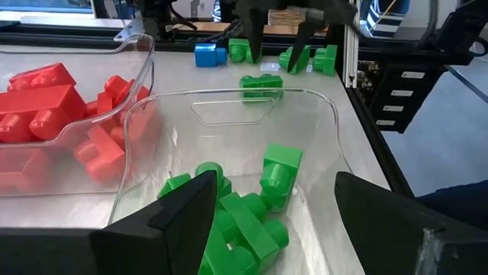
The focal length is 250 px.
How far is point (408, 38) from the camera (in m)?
0.52
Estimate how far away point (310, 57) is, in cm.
50.2
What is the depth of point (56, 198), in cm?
25.8
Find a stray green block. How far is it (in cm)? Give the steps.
Position in the image: (324, 58)
Endpoints: (322, 73), (325, 48)
Size in pixels = sqrt((325 - 322)^2 + (73 - 48)^2) = 25 px
Physical size ≈ 4.5 cm
Depth = focal length * physical size / size in pixels = 250 * 4.5 / 25 = 45.0 cm
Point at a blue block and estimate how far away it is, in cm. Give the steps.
Position in the image: (210, 56)
Endpoints: (194, 55), (226, 55)
Size in pixels = 226 - 194 = 32 px
Physical size ≈ 5.9 cm
Depth = focal length * physical size / size in pixels = 250 * 5.9 / 32 = 46.1 cm
